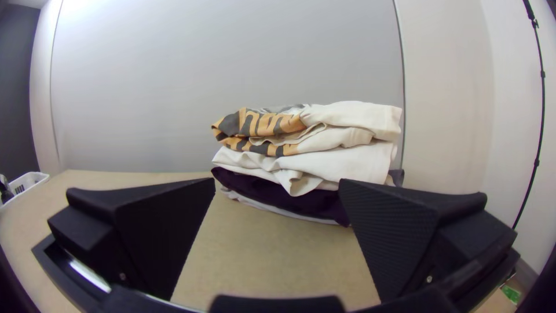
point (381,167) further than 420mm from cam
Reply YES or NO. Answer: NO
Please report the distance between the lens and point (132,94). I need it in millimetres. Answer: Close to 612mm.
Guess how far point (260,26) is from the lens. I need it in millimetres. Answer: It's 599mm away.
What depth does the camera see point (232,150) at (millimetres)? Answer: The camera is 358mm from point (232,150).
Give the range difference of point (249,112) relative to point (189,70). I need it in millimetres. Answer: -262mm, approximately.
